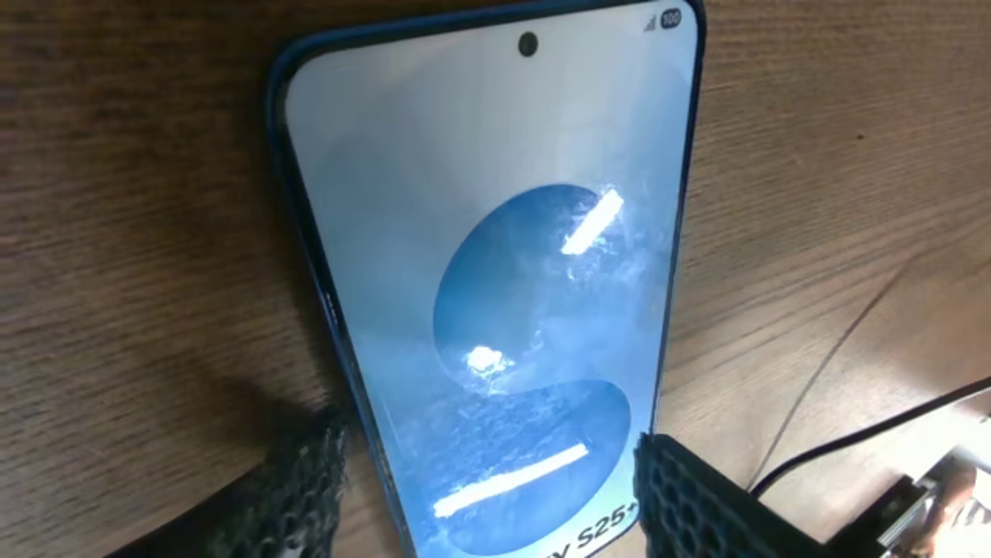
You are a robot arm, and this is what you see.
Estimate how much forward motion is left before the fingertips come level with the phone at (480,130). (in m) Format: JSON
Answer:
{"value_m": 0.005}
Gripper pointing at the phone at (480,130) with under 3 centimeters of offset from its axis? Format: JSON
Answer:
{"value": false}
